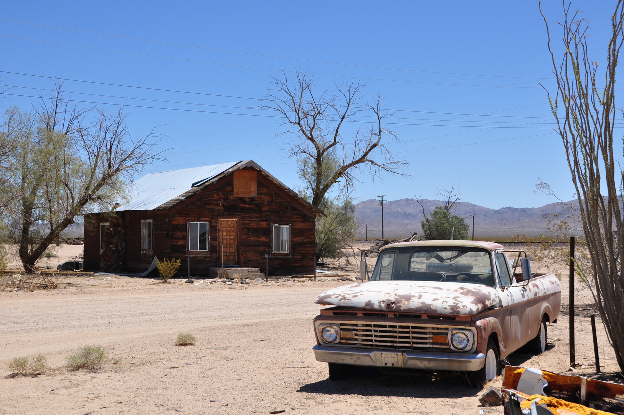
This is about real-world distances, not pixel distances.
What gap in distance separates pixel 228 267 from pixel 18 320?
13.2 metres

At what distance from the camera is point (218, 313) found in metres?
13.9

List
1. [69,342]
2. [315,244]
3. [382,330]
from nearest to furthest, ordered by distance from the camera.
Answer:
1. [382,330]
2. [69,342]
3. [315,244]

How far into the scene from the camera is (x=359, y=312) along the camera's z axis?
19.7 ft

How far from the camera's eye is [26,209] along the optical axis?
2372cm

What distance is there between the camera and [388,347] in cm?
587

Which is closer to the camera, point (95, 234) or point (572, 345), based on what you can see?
point (572, 345)

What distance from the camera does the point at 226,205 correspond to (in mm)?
25578

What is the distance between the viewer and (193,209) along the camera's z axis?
80.7 feet

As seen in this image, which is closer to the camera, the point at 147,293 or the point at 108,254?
the point at 147,293

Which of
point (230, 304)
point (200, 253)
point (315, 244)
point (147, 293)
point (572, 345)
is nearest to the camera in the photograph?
point (572, 345)

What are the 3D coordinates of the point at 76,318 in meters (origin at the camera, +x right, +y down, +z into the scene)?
(-5.49, 2.58, 12.76)

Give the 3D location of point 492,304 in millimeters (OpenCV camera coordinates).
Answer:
(2009, 1080, 6074)

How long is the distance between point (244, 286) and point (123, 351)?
13.0 metres

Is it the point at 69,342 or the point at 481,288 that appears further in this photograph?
the point at 69,342

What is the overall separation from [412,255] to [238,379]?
2.75 meters

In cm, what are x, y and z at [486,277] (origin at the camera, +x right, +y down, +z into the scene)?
(216, 86, 677)

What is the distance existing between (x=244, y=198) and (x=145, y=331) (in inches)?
608

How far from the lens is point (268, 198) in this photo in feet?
88.2

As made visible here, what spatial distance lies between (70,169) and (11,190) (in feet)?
9.23

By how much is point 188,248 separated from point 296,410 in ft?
65.3

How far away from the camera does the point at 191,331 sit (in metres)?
10.9

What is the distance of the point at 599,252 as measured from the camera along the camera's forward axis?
5.88 meters
